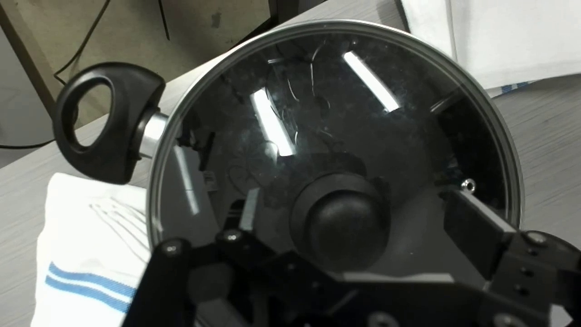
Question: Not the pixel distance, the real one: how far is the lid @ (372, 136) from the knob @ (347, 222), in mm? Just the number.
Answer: 67

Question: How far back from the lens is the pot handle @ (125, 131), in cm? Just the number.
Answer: 22.2

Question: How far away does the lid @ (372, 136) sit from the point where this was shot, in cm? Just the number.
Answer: 21.1

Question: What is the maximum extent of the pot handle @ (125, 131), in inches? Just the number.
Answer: 3.1

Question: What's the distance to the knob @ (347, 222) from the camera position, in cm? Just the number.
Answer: 17.0

